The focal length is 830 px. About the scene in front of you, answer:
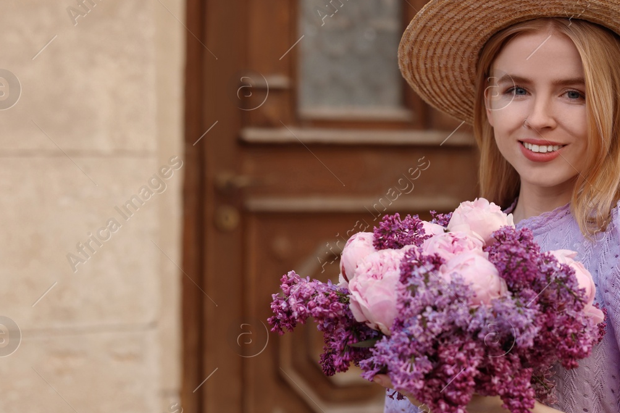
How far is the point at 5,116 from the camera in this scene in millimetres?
2687

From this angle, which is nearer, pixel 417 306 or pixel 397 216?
pixel 417 306

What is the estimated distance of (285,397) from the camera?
10.8 feet

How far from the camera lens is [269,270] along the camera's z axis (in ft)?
10.7

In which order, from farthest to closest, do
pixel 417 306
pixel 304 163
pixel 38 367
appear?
pixel 304 163, pixel 38 367, pixel 417 306

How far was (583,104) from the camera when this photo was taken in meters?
1.37

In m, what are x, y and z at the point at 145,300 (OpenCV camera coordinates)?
(-0.56, 0.32, 2.87)

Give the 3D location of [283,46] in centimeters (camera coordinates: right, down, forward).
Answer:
(-10, -62, 323)

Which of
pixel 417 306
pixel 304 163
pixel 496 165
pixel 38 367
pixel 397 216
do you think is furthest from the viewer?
pixel 304 163

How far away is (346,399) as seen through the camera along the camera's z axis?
3.34 meters

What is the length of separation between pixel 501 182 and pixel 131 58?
1.57 metres

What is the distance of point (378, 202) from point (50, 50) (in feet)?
4.46

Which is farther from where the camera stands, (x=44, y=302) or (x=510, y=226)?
(x=44, y=302)

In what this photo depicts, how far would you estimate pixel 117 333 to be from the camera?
2.84 meters

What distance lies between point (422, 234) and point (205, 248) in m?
2.01

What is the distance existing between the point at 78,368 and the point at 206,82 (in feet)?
3.68

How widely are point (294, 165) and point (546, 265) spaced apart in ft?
7.21

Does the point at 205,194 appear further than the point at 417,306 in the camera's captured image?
Yes

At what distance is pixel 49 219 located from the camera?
9.00 ft

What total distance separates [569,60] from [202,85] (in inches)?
77.8

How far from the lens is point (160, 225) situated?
305cm

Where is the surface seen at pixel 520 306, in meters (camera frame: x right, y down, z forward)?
(0.28, 0.13, 1.08)

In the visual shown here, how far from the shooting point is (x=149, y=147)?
2856 millimetres
